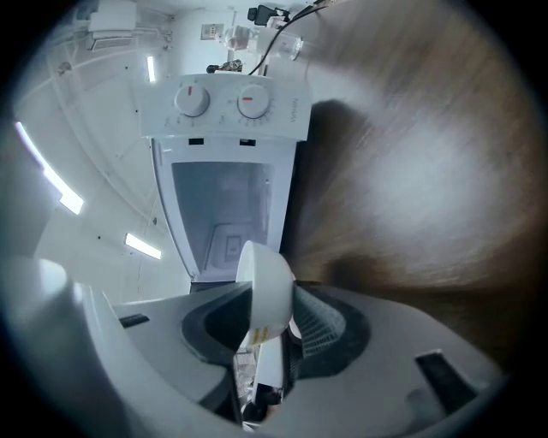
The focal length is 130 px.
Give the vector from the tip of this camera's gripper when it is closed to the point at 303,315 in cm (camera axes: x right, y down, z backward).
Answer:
(2.8, 2.1, 2.5)

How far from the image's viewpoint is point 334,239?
14.6 cm

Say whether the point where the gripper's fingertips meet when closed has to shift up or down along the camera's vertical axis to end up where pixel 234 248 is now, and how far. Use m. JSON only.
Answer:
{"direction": "down", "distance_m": 0.062}

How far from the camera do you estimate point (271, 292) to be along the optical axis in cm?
9.1

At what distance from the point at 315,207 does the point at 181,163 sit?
239mm

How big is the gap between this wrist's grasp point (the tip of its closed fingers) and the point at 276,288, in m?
0.02

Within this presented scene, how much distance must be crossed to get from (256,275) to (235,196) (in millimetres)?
430

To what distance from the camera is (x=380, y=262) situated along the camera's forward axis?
0.09 meters

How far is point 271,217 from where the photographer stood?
26.9 centimetres

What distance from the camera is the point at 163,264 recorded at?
9.130 feet

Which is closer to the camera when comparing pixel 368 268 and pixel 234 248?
pixel 368 268

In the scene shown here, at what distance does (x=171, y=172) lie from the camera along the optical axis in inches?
6.65

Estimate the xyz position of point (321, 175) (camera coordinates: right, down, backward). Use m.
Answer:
(0.064, -0.055, -0.167)

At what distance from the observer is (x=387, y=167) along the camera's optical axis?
8.0 cm

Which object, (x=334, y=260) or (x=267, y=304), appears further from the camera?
(x=334, y=260)

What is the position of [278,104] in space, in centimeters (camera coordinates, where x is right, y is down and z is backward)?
(0.5, -14.6, -13.8)

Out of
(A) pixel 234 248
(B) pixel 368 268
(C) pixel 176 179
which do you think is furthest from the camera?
(A) pixel 234 248

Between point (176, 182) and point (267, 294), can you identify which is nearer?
point (267, 294)

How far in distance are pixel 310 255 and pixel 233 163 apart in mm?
389

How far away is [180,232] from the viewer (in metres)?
0.22

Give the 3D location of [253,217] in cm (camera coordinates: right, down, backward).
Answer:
(-9.4, 0.8, -54.4)

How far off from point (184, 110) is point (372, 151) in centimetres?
21.0

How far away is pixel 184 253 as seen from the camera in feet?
0.81

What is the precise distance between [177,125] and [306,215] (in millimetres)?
236

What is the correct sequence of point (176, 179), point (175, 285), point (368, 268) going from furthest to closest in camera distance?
point (175, 285) → point (176, 179) → point (368, 268)

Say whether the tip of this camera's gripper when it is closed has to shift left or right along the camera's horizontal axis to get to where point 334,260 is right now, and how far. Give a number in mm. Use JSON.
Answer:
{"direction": "right", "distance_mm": 80}

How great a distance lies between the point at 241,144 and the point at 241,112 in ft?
0.16
